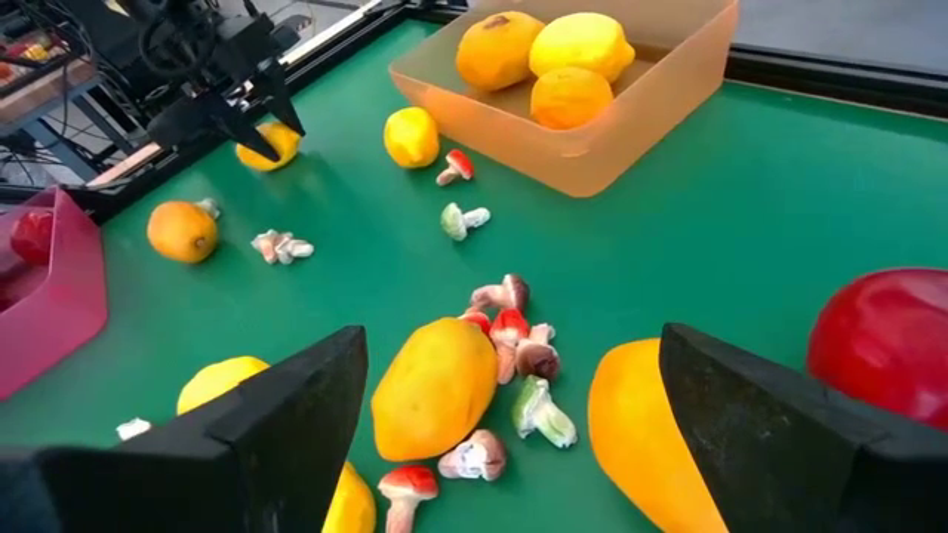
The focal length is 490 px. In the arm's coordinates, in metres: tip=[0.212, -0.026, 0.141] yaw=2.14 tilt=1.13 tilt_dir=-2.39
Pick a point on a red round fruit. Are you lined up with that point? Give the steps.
Red round fruit: pixel (877, 356)
Going straight down, the gripper lands at: (621, 521)
Error right in the image ≈ 0.109 m
Error up in the image ≈ 0.037 m
Image right, in the arm's axes = (cos(yaw), sin(yaw)) = (cos(2.14), sin(2.14)) = (-0.539, 0.842)
Image up, in the arm's axes = (-sin(yaw), cos(yaw)) = (-0.842, -0.539)
Move = error right × image right + error up × image up = 0.109 × (-0.539, 0.842) + 0.037 × (-0.842, -0.539) = (-0.090, 0.072) m
Goal = tip + move = (0.212, -0.026) + (-0.090, 0.072) = (0.122, 0.046) m
Distance to move = √((-0.090)² + 0.072²) = 0.115 m
Lined up (within 0.02 m)? 0.115 ≥ 0.02, so no
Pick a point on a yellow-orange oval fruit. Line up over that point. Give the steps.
Yellow-orange oval fruit: pixel (433, 394)
Going straight down, the gripper lands at: (621, 521)
Error right in the image ≈ -0.072 m
Error up in the image ≈ 0.051 m
Image right, in the arm's axes = (cos(yaw), sin(yaw)) = (cos(2.14), sin(2.14)) = (-0.539, 0.842)
Image up, in the arm's axes = (-sin(yaw), cos(yaw)) = (-0.842, -0.539)
Move = error right × image right + error up × image up = -0.072 × (-0.539, 0.842) + 0.051 × (-0.842, -0.539) = (-0.004, -0.088) m
Goal = tip + move = (0.212, -0.026) + (-0.004, -0.088) = (0.208, -0.114) m
Distance to move = √((-0.004)² + (-0.088)²) = 0.088 m
Lined up to begin with (within 0.02 m)? 0.088 ≥ 0.02, so no
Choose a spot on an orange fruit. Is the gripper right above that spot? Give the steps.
Orange fruit: pixel (182, 227)
Going straight down, the gripper lands at: (621, 521)
Error right in the image ≈ -0.342 m
Error up in the image ≈ 0.270 m
Image right, in the arm's axes = (cos(yaw), sin(yaw)) = (cos(2.14), sin(2.14)) = (-0.539, 0.842)
Image up, in the arm's axes = (-sin(yaw), cos(yaw)) = (-0.842, -0.539)
Move = error right × image right + error up × image up = -0.342 × (-0.539, 0.842) + 0.270 × (-0.842, -0.539) = (-0.043, -0.433) m
Goal = tip + move = (0.212, -0.026) + (-0.043, -0.433) = (0.169, -0.459) m
Distance to move = √((-0.043)² + (-0.433)²) = 0.435 m
Lined up (within 0.02 m)? 0.435 ≥ 0.02, so no
